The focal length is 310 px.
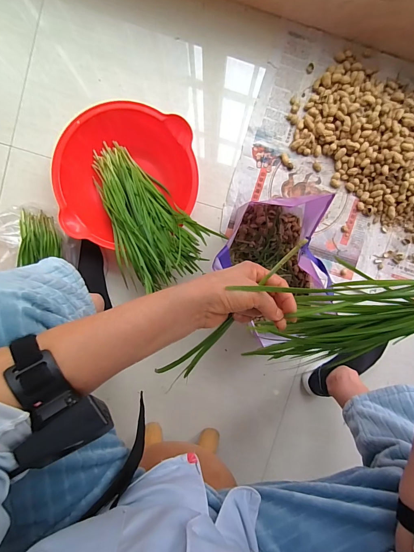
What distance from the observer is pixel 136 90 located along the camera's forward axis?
75.3 centimetres

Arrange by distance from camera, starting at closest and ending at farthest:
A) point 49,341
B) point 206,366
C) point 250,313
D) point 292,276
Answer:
point 49,341, point 250,313, point 292,276, point 206,366

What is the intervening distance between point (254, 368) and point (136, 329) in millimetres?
556

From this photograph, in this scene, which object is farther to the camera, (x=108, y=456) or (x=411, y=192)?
(x=411, y=192)

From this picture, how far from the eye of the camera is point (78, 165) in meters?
0.695

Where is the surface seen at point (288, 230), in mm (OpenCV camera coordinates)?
(188, -102, 711)

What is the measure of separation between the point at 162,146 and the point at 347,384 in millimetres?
653

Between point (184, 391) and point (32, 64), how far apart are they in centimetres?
85.2

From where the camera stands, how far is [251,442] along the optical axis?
0.779 m

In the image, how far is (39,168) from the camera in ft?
2.524

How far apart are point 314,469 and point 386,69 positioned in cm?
100.2

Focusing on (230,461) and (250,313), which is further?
(230,461)

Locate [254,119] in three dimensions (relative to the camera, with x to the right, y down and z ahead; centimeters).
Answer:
(11.3, -36.6, 75.3)

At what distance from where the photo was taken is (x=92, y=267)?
726 millimetres

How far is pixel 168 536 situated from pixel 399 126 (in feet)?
2.805

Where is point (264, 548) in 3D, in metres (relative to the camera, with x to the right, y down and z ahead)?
(0.075, 0.352, 0.370)

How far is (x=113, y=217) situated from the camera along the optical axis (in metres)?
0.680

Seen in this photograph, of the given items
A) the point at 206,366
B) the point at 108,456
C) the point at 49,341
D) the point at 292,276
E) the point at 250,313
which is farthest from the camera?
the point at 206,366

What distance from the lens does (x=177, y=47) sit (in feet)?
2.480

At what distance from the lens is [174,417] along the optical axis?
775 mm

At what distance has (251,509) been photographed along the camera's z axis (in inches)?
15.29

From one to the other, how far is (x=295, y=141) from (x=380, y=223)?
11.23 inches
